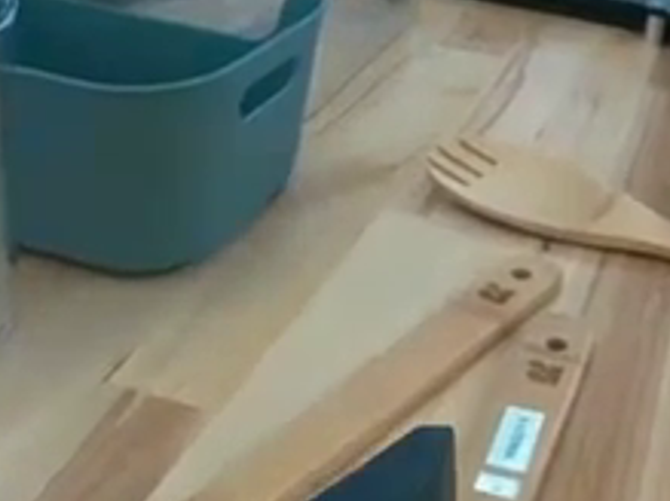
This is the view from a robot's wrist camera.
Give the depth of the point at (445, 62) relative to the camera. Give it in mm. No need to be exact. 605 mm
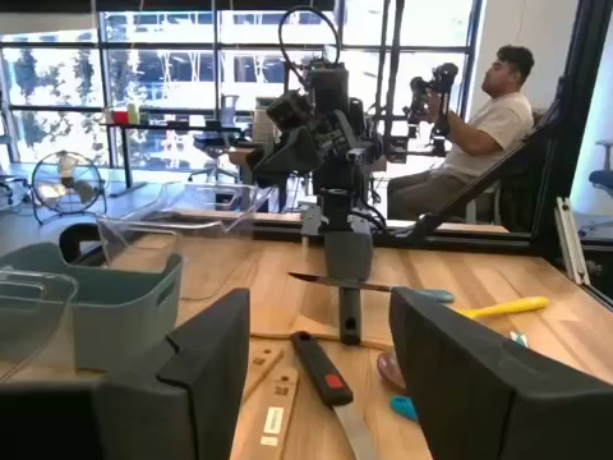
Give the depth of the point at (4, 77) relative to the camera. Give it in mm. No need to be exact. 4180 mm
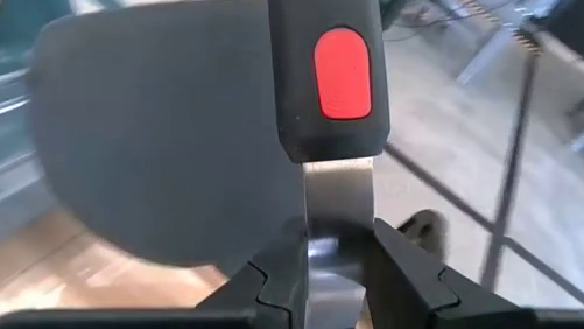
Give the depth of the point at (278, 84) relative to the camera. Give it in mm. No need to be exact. 85 mm
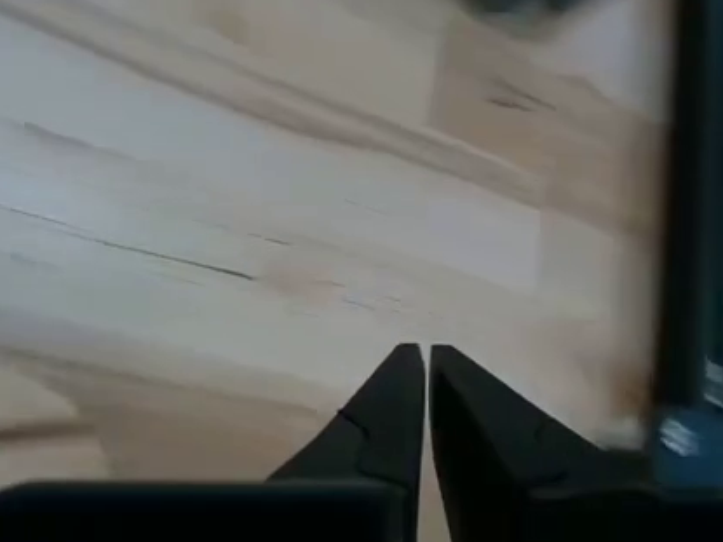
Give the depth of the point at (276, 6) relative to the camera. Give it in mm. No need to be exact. 174 mm
